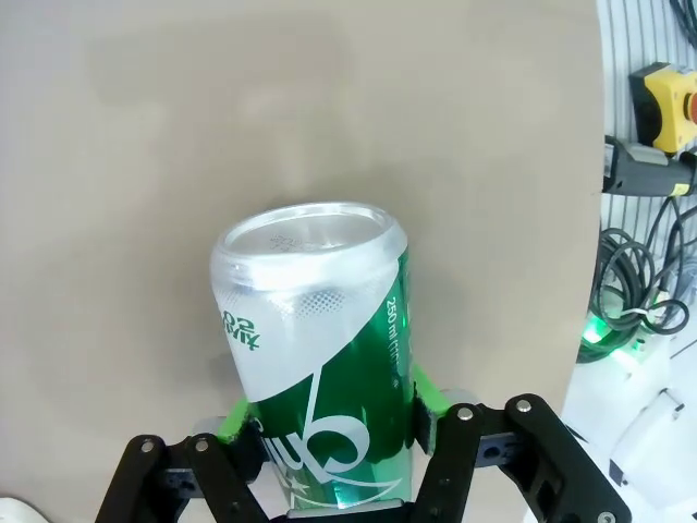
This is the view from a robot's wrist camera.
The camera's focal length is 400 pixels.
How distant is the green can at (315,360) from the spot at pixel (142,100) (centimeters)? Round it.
Roughly 9 centimeters.
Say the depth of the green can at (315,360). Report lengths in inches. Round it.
Roughly 3 inches.
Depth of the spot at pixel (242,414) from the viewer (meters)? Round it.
Roughly 0.12 meters.
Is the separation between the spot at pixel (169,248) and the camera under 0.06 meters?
No.
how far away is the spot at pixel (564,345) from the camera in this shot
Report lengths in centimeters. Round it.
Roughly 20 centimeters.
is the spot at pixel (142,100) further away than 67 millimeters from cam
Yes.
